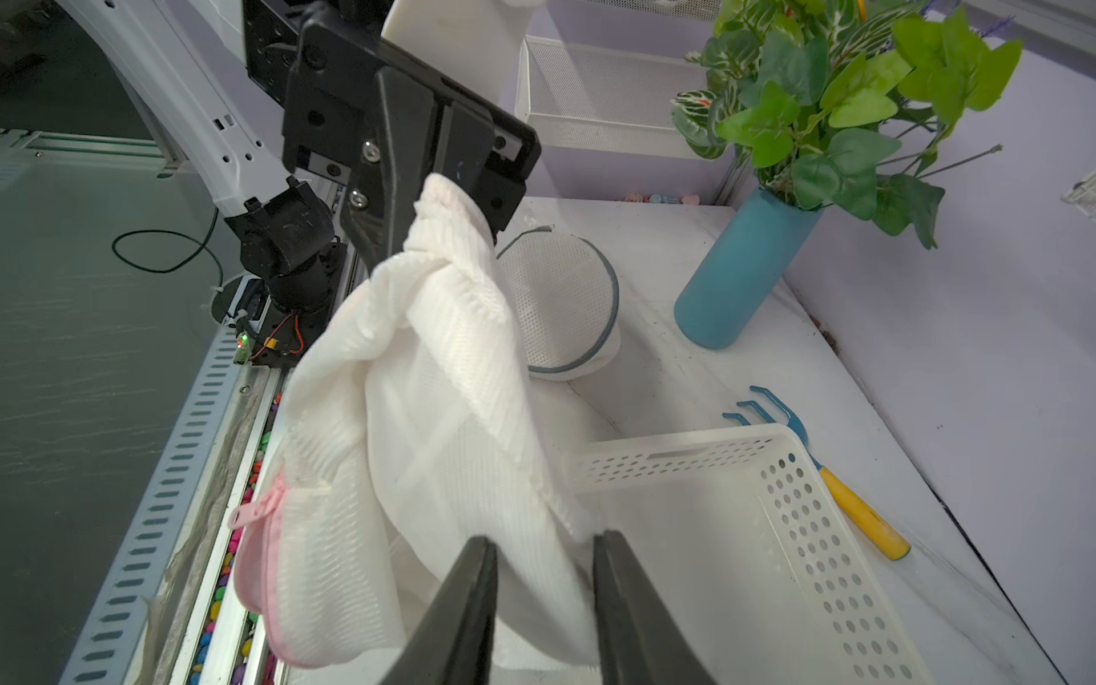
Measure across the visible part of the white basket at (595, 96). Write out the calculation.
Actual span: about 15.6 cm
Edges: (604, 151), (615, 50)
Span in the image = sqrt((615 - 604)^2 + (151 - 50)^2) = 102 px
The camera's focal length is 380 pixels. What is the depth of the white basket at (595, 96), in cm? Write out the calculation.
Depth = focal length * actual span / span in the image = 380 * 15.6 / 102 = 58.1 cm
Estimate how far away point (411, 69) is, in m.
0.14
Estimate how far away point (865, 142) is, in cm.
27.8
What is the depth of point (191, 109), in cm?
32.8
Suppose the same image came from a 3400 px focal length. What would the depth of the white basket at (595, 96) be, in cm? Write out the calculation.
Depth = focal length * actual span / span in the image = 3400 * 15.6 / 102 = 520.0 cm
